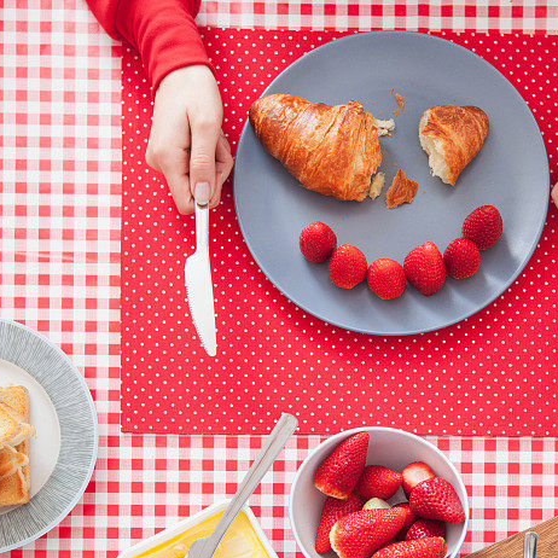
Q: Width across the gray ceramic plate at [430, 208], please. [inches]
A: 10.3 inches
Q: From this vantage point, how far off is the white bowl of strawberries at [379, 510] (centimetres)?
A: 83.5 centimetres
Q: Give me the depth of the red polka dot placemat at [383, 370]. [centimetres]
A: 91.5 centimetres
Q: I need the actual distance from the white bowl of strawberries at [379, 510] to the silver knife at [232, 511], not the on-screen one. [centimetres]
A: 12.0 centimetres
